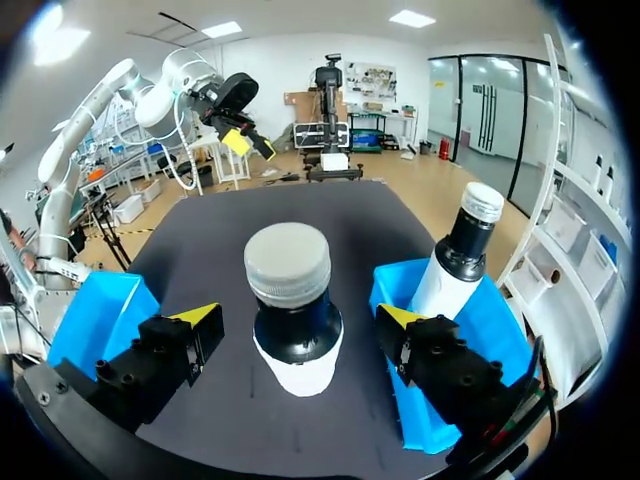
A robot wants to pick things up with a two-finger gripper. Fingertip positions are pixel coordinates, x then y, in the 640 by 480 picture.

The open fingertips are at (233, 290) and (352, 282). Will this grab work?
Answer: Yes

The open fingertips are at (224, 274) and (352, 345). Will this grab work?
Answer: Yes

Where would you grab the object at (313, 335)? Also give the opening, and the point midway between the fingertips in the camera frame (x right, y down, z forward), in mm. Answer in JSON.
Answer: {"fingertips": [[235, 306], [350, 289]], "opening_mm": 62, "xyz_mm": [-8, 34, 106]}

